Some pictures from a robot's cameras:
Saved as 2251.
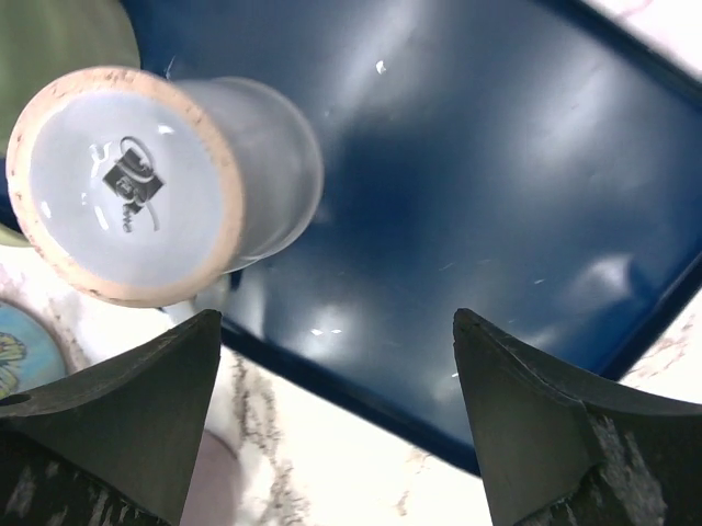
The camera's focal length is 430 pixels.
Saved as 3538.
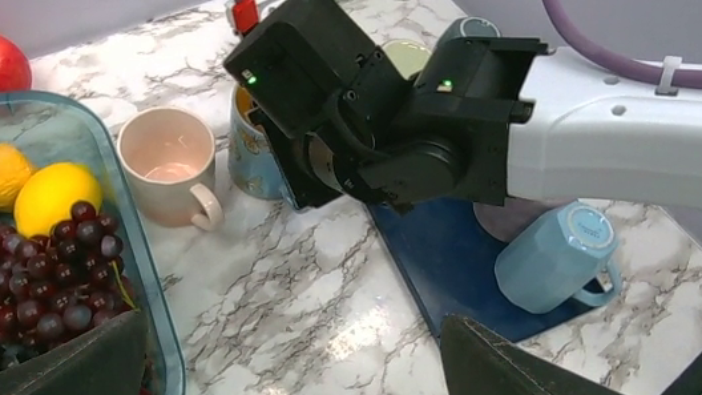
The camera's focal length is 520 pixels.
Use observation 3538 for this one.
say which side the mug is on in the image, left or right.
left
